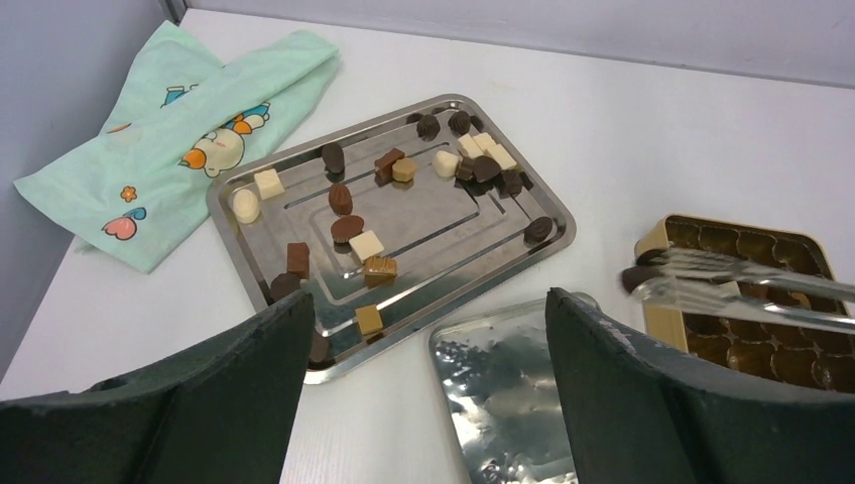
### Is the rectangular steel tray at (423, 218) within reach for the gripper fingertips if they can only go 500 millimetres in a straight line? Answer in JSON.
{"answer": true}

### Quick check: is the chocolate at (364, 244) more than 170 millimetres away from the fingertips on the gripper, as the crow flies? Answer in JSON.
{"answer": true}

